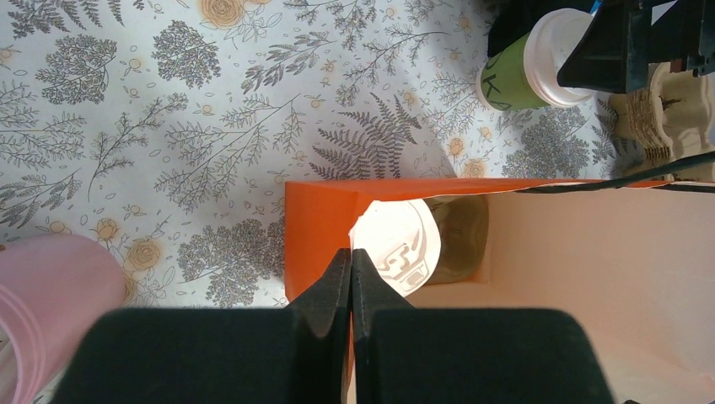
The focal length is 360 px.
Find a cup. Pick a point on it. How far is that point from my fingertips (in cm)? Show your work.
Where the fingertips would meet: at (353, 251), depth ≈ 14.9 cm
Cup: at (517, 86), depth ≈ 36.2 cm
Forward = object depth − fingertip depth = 36.2 − 14.9 = 21.3 cm
Right of the fingertips ≈ 16.1 cm
Down from the fingertips ≈ -13.9 cm
Straight-line distance = √(forward² + right² + down²) = √(21.3² + 16.1² + (-13.9)²) = 30.1 cm
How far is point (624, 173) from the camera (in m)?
0.515
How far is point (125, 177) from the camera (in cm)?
33.6
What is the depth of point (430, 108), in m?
0.421
